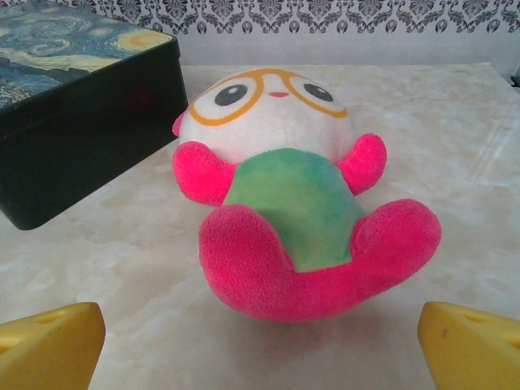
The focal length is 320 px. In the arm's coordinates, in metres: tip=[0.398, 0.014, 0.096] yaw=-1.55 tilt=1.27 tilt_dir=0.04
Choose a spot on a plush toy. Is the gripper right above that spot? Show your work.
Plush toy: at (284, 203)
Where the gripper would land: below the image
Offset right in the image: about 0.010 m
Offset up in the image: about 0.069 m
Image right, in the arm's axes = (cos(yaw), sin(yaw)) = (cos(-1.55), sin(-1.55)) = (0.021, -1.000)
Image up, in the arm's axes = (-sin(yaw), cos(yaw)) = (1.000, 0.021)
Move = offset right * image right + offset up * image up = 0.010 * (0.021, -1.000) + 0.069 * (1.000, 0.021) = (0.069, -0.009) m
Goal = tip + move = (0.398, 0.014) + (0.069, -0.009) = (0.467, 0.005) m
Distance to move = sqrt(0.069^2 + (-0.009)^2) = 0.070 m
Lined up (within 0.02 m)? 0.070 >= 0.02, so no
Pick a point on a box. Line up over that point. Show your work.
Box: at (73, 122)
Where the gripper would land: below the image
Offset right in the image: about -0.132 m
Offset up in the image: about 0.155 m
Image right, in the arm's axes = (cos(yaw), sin(yaw)) = (cos(-1.55), sin(-1.55)) = (0.021, -1.000)
Image up, in the arm's axes = (-sin(yaw), cos(yaw)) = (1.000, 0.021)
Move = offset right * image right + offset up * image up = -0.132 * (0.021, -1.000) + 0.155 * (1.000, 0.021) = (0.152, 0.135) m
Goal = tip + move = (0.398, 0.014) + (0.152, 0.135) = (0.550, 0.149) m
Distance to move = sqrt(0.152^2 + 0.135^2) = 0.203 m
Lined up before the move (within 0.02 m)? 0.203 >= 0.02, so no
